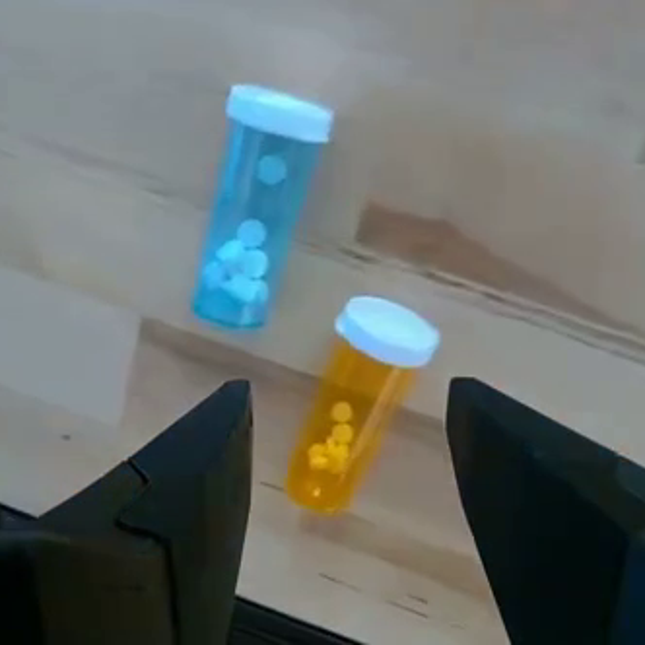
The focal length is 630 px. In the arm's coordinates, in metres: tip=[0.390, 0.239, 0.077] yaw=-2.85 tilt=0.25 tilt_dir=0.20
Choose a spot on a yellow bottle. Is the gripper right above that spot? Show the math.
Yellow bottle: at (389, 340)
Going straight down, the gripper lands at: (404, 272)
Error right in the picture ≈ -0.001 m
Error up in the picture ≈ -0.012 m
Picture right, in the arm's axes = (cos(yaw), sin(yaw)) = (cos(-2.85), sin(-2.85)) = (-0.958, -0.287)
Picture up, in the arm's axes = (-sin(yaw), cos(yaw)) = (0.287, -0.958)
Move = error right × picture right + error up × picture up = -0.001 × (-0.958, -0.287) + (-0.012) × (0.287, -0.958) = (-0.002, 0.012) m
Goal = tip + move = (0.390, 0.239) + (-0.002, 0.012) = (0.388, 0.251) m
Length of the move = √((-0.002)² + 0.012²) = 0.012 m
Lined up (within 0.02 m)? 0.012 < 0.02, so yes
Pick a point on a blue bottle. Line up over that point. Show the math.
Blue bottle: at (280, 123)
Going straight down, the gripper lands at: (404, 272)
Error right in the picture ≈ -0.030 m
Error up in the picture ≈ 0.042 m
Picture right, in the arm's axes = (cos(yaw), sin(yaw)) = (cos(-2.85), sin(-2.85)) = (-0.958, -0.287)
Picture up, in the arm's axes = (-sin(yaw), cos(yaw)) = (0.287, -0.958)
Move = error right × picture right + error up × picture up = -0.030 × (-0.958, -0.287) + 0.042 × (0.287, -0.958) = (0.041, -0.032) m
Goal = tip + move = (0.390, 0.239) + (0.041, -0.032) = (0.431, 0.207) m
Length of the move = √(0.041² + (-0.032)²) = 0.052 m
Lined up already (within 0.02 m)? 0.052 ≥ 0.02, so no
